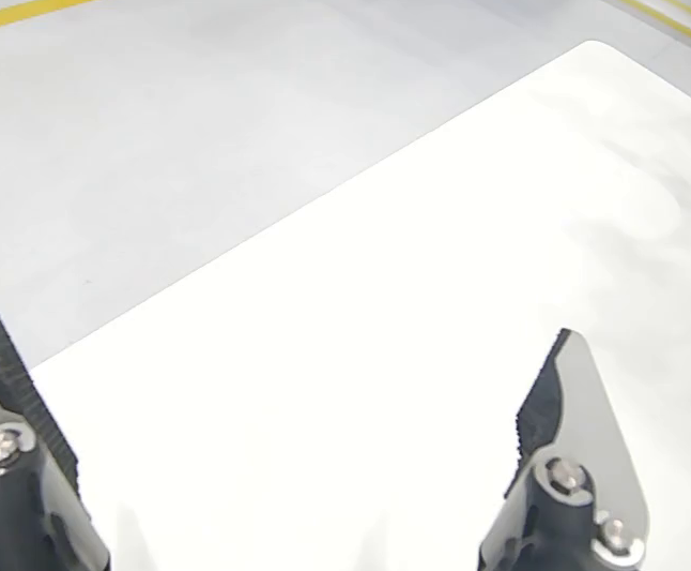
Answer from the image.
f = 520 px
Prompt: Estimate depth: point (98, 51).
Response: About 58.0 inches

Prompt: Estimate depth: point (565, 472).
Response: About 3.5 inches

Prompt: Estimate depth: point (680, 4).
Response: About 104.2 inches

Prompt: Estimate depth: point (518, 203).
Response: About 17.7 inches

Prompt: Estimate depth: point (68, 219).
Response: About 42.6 inches

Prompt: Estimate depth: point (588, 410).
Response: About 4.2 inches

